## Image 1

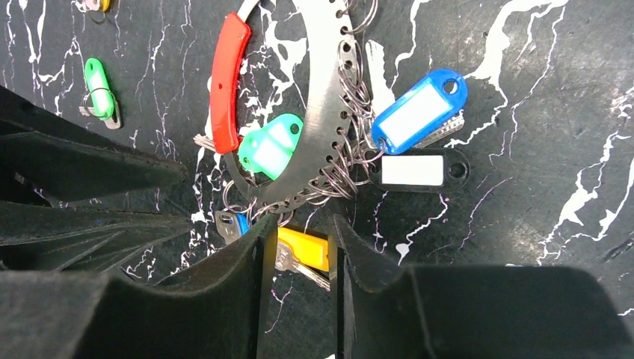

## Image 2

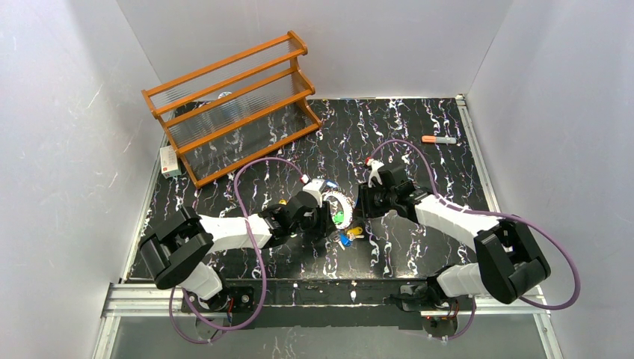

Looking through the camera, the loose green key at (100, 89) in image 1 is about 10 inches away.
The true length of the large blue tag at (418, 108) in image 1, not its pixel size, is 2 inches.
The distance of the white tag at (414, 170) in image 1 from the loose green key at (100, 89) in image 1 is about 9 inches.
